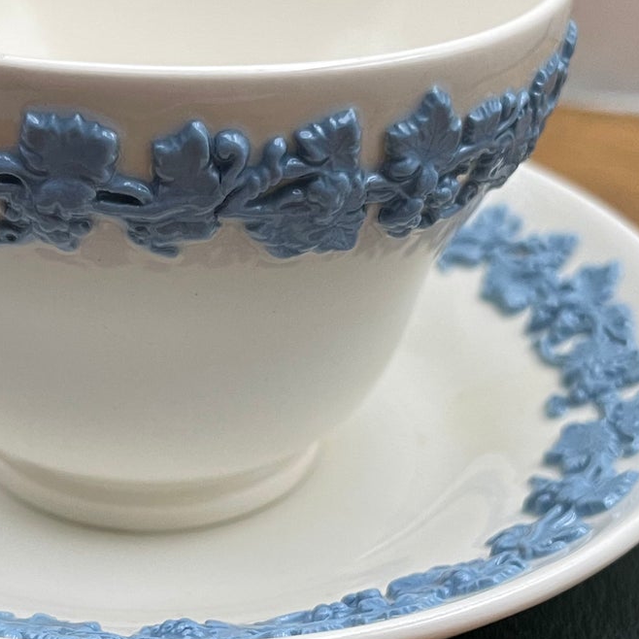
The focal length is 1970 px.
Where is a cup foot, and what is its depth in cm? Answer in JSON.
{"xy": [148, 498], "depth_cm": 25.0}
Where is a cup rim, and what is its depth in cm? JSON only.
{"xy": [107, 70], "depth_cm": 19.9}
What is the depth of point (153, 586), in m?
0.243
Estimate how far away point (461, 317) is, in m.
0.291
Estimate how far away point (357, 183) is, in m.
0.210
